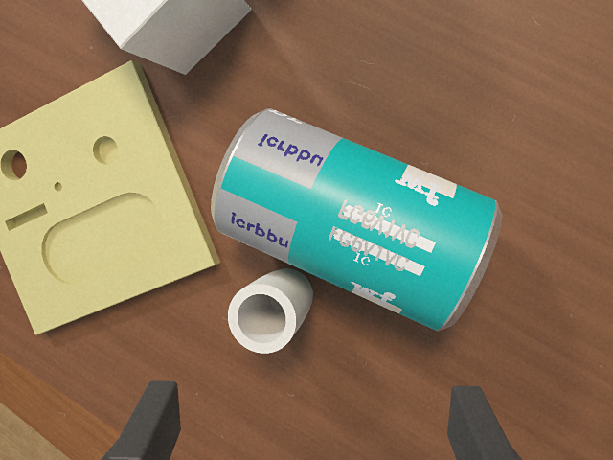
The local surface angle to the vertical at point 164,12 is 0 deg.
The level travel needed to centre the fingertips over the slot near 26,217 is 21.5 cm.
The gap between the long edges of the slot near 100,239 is 3.9 cm.
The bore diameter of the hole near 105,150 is 1.6 cm.
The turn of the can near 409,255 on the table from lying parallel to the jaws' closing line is 22 deg.
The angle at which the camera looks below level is 76 deg.
